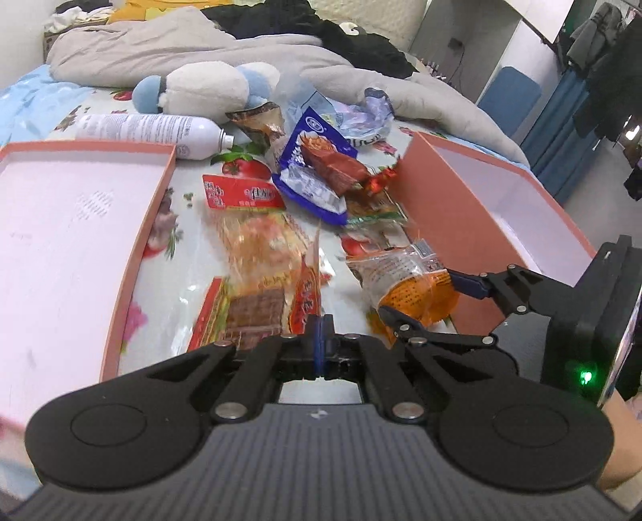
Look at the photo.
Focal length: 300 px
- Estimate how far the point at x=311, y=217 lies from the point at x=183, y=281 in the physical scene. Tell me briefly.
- About 176 mm apart.
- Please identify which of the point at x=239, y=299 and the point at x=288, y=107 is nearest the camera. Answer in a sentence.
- The nearer one is the point at x=239, y=299.
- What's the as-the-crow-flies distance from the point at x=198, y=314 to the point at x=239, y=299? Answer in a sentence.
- I'd say 38 mm.
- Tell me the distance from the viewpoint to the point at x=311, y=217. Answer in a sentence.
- It's about 368 mm away.
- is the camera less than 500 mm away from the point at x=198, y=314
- Yes
